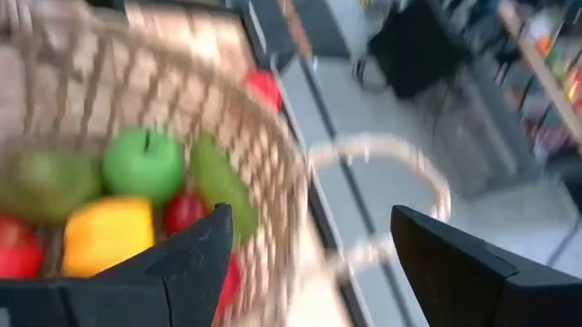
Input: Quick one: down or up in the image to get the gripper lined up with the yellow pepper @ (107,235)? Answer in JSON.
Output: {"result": "down"}
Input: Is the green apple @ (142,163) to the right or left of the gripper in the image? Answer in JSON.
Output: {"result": "left"}
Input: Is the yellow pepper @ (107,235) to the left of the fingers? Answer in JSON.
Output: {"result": true}
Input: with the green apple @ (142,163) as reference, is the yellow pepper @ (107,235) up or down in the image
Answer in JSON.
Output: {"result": "down"}
